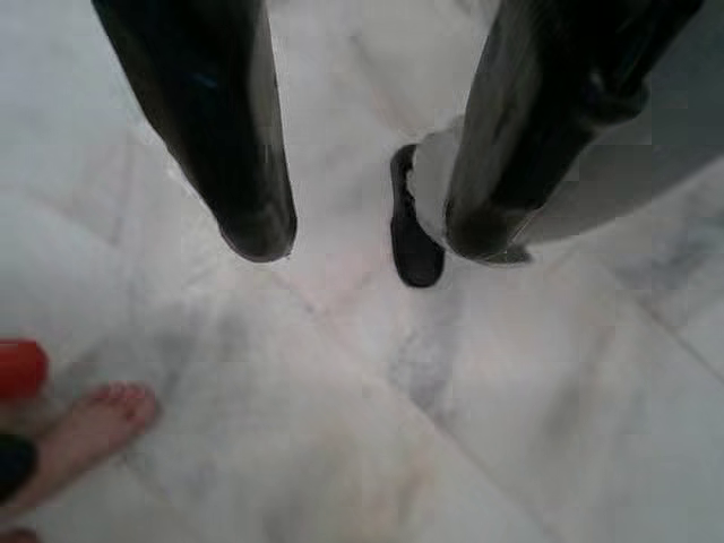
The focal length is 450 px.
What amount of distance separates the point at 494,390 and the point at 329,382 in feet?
0.739

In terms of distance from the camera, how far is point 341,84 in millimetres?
633

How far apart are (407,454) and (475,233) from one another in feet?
1.843

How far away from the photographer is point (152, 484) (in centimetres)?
57.4

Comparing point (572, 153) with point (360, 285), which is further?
point (360, 285)

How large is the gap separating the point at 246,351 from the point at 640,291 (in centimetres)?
56.0

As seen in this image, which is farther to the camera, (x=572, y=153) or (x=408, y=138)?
(x=408, y=138)

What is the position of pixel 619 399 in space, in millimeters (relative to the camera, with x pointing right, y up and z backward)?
(356, -170, -620)

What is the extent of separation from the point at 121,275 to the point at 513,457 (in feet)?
1.909

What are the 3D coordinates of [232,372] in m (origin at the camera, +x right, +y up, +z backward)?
(-0.173, -0.126, -0.595)

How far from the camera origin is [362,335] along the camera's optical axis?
2.006 feet

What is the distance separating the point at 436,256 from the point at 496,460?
287 mm

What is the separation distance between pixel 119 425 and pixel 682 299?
771 millimetres

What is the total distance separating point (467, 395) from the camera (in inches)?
24.08

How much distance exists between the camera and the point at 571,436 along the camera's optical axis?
2.011ft

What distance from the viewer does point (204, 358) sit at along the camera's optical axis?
0.596m

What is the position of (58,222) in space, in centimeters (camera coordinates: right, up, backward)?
(-41.3, 7.5, -60.5)

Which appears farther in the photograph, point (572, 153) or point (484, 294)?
point (484, 294)

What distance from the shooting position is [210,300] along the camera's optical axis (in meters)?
0.605

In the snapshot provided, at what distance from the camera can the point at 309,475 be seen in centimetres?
58.5

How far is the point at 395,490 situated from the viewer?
1.934 ft
